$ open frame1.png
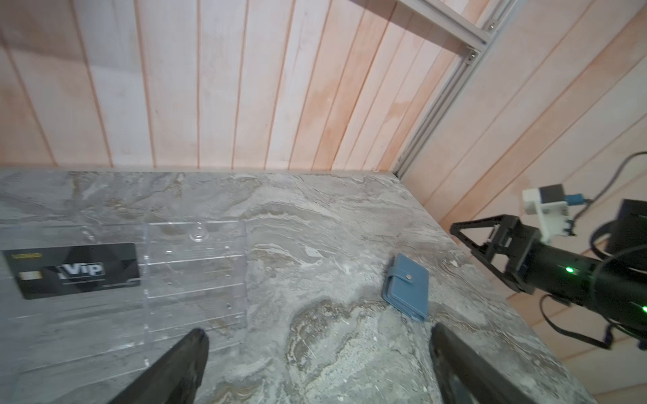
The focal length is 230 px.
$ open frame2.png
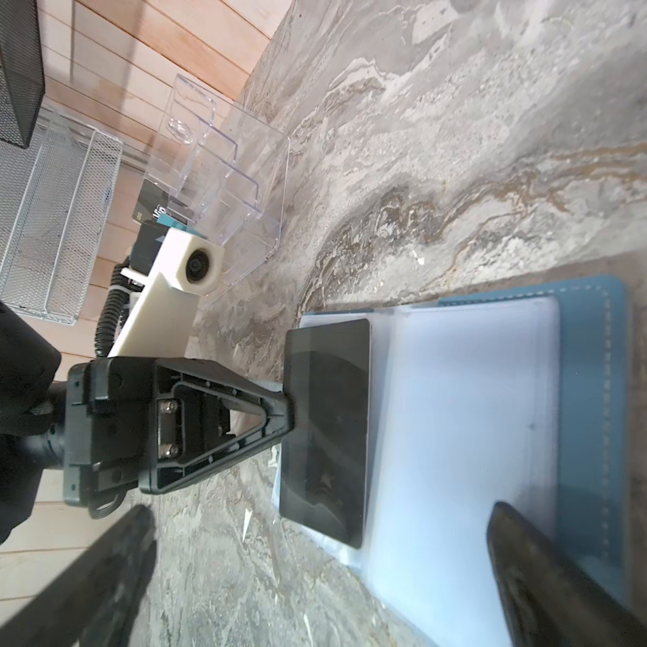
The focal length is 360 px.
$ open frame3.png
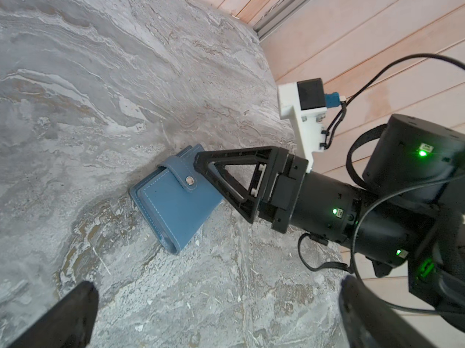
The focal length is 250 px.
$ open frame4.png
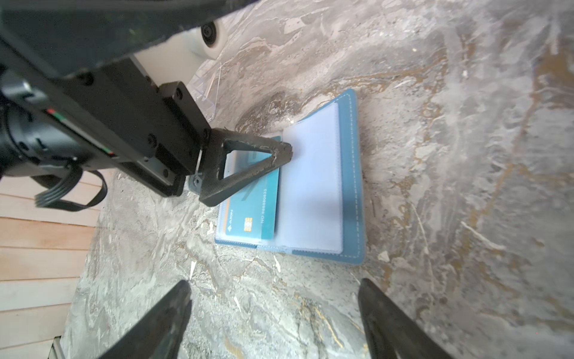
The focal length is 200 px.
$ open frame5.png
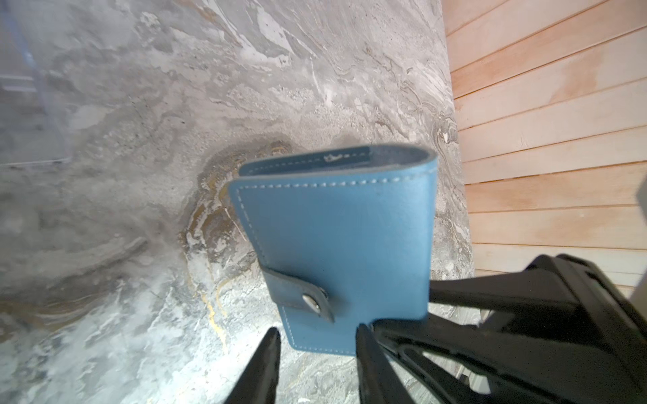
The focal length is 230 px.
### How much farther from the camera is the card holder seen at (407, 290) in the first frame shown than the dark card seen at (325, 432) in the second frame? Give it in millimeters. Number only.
233

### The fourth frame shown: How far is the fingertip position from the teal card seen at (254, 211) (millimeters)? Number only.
83

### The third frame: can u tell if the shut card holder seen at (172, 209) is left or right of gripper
left

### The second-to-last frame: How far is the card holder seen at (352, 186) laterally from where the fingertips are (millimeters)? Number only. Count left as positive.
-50

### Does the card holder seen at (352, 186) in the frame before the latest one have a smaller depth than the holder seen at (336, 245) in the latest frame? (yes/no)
No.

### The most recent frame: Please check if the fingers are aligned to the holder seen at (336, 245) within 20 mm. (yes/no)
No.

